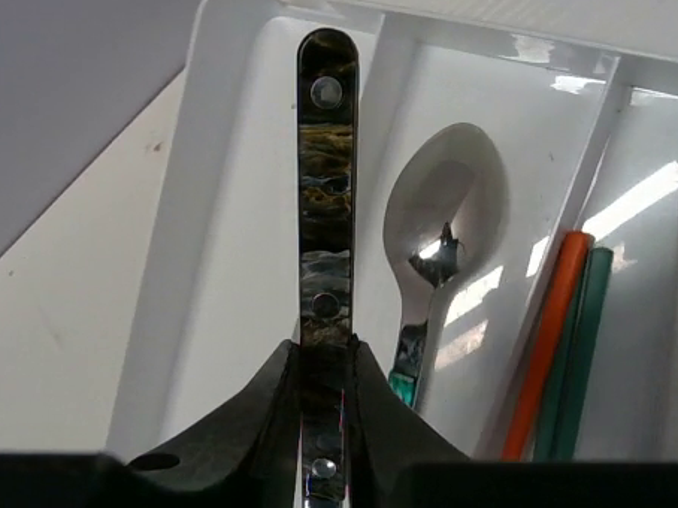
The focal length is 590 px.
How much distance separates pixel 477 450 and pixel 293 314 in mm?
99

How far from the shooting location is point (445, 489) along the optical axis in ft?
0.104

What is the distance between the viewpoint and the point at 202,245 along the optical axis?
281 mm

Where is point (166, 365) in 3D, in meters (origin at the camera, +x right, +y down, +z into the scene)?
(-0.085, 0.055, 0.288)

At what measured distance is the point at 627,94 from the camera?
0.650ft

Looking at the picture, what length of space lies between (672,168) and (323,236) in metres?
0.135

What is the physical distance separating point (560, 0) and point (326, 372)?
0.540ft

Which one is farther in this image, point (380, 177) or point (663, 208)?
point (380, 177)

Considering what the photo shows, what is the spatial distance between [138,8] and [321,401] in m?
0.203

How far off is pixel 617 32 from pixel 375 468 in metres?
0.189

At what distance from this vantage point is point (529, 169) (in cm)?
21.4

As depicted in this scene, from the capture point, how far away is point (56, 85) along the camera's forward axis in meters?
0.270

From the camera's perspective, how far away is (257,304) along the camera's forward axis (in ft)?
0.901

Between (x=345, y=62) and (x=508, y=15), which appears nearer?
(x=345, y=62)

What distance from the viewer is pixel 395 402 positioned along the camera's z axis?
0.332 feet

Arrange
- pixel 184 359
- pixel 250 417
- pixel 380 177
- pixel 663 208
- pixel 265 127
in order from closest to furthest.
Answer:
pixel 250 417
pixel 663 208
pixel 380 177
pixel 265 127
pixel 184 359

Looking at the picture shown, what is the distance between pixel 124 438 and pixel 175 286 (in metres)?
0.079

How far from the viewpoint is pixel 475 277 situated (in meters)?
0.224

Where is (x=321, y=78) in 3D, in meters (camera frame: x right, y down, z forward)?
(-0.003, -0.035, 0.120)

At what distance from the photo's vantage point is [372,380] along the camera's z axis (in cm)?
11.4

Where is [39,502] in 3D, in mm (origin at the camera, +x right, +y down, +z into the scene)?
(-17, 14, 32)

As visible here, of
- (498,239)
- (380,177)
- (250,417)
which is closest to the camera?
(250,417)

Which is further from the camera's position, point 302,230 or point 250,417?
point 302,230
